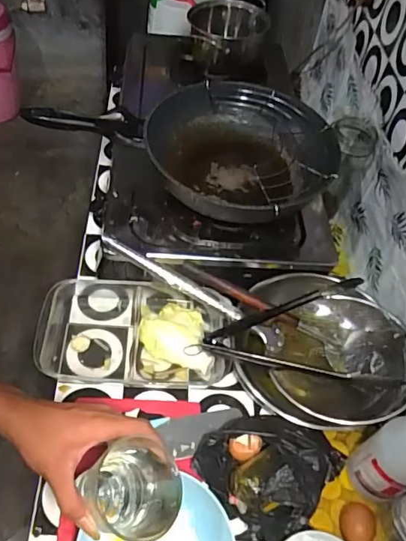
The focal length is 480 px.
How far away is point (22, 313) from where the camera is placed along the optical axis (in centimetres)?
170.1

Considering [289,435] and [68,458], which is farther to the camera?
[289,435]

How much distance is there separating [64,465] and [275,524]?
28.7 centimetres

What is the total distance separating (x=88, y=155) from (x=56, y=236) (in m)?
0.465

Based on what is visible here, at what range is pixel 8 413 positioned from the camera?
1.540 feet

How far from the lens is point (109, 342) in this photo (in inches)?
29.83

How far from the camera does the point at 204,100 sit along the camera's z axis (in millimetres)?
826

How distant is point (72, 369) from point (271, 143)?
1.672ft

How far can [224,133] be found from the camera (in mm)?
848

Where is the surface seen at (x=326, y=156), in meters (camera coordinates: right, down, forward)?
(0.210, -0.197, 0.825)

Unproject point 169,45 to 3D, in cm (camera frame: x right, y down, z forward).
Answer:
(-8.0, -52.2, 107.9)

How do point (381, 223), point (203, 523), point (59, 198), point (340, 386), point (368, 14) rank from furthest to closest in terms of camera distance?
point (59, 198), point (368, 14), point (381, 223), point (340, 386), point (203, 523)

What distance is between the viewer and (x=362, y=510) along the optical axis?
2.063 ft

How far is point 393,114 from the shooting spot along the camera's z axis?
0.801 meters

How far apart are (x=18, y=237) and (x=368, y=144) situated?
141.3 cm

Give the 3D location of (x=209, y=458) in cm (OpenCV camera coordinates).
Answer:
(0.6, 25.5, 66.3)

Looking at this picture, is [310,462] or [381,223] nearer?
[310,462]

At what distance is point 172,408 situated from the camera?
0.717 meters

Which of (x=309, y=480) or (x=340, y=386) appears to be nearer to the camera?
(x=309, y=480)

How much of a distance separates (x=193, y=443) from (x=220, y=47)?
741mm

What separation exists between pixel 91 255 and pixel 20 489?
0.872 meters

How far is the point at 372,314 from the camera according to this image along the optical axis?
0.740 m

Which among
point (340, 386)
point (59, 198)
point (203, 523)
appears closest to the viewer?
point (203, 523)
